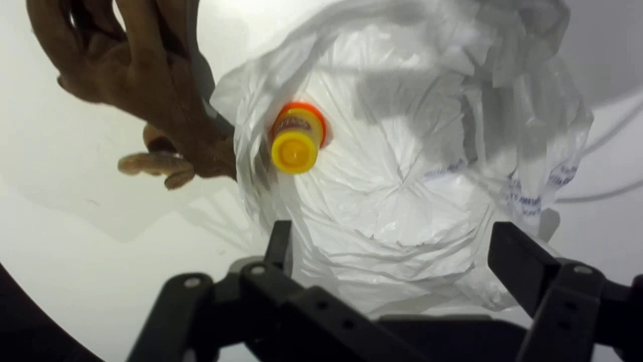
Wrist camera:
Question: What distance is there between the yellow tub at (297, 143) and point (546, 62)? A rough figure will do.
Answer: 7 inches

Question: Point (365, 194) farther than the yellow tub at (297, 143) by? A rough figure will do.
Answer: 3 inches

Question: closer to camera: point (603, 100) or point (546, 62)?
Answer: point (546, 62)

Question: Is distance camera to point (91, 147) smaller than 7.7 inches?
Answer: no

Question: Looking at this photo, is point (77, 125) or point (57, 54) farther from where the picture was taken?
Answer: point (77, 125)

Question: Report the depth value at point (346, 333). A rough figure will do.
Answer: 3 inches

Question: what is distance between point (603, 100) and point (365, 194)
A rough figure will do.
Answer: 9 inches

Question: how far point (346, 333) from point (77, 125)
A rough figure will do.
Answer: 15 inches

